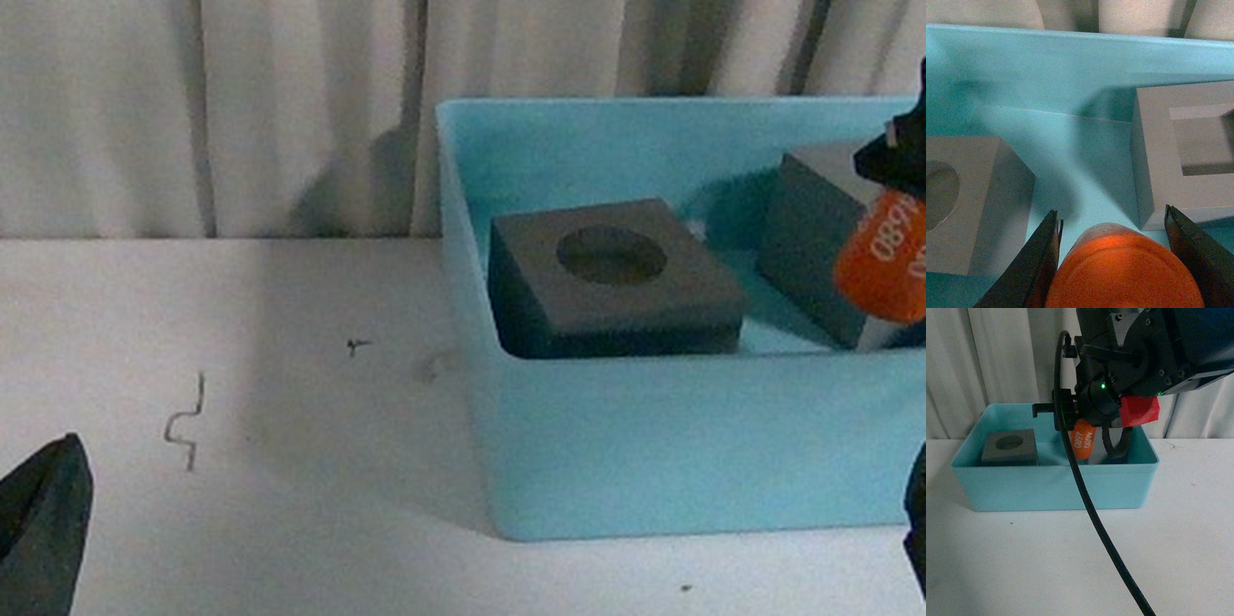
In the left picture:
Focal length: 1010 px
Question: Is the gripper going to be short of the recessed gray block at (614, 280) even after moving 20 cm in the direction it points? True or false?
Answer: True.

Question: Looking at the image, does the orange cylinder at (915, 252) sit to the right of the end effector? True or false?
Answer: True.

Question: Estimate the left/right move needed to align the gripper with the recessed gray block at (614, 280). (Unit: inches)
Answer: It's 3.8 in right.

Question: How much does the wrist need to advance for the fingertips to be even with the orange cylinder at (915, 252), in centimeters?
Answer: That'd be 24.4 cm.

